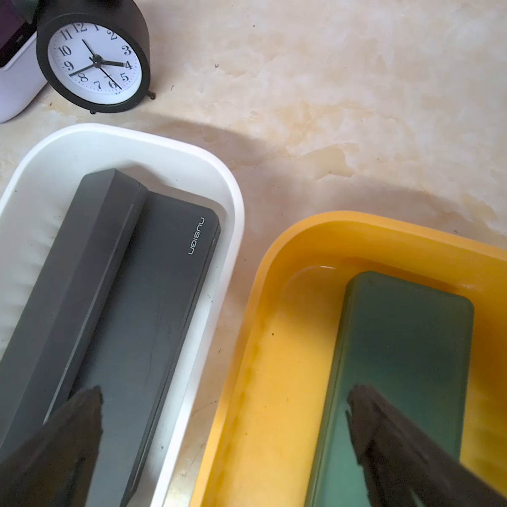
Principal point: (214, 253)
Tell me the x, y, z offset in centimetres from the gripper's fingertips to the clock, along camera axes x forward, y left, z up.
(12.1, 10.1, 20.3)
